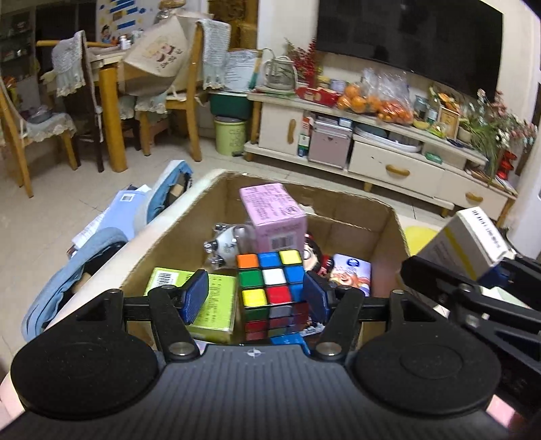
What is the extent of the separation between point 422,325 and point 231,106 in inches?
62.99

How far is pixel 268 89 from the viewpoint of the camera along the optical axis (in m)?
1.322

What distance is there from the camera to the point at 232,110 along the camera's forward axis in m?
1.469

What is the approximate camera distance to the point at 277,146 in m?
1.399

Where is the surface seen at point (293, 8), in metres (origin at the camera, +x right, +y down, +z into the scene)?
(0.249, -1.317, 1.122)

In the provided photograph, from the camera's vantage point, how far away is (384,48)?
98.9 cm

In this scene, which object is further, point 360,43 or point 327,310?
point 360,43

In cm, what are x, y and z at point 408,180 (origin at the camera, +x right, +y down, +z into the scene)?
(77.2, -21.7, 107.8)

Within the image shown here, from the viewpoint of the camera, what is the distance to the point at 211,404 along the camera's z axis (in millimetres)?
44

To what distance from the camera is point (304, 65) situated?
1.287m

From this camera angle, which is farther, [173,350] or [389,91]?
[389,91]

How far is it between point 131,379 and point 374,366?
0.059m

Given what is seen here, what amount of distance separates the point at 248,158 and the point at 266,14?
999mm

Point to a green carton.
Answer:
(216, 305)

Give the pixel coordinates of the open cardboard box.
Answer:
(352, 230)

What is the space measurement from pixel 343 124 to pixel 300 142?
10.20 inches

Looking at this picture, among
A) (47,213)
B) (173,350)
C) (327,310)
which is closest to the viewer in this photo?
(173,350)

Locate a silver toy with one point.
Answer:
[225,245]

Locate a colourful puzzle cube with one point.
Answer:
(271,276)

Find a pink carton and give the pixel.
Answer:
(271, 217)

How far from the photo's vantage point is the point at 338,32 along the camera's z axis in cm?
106.5

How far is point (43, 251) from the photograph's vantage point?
2.622 ft
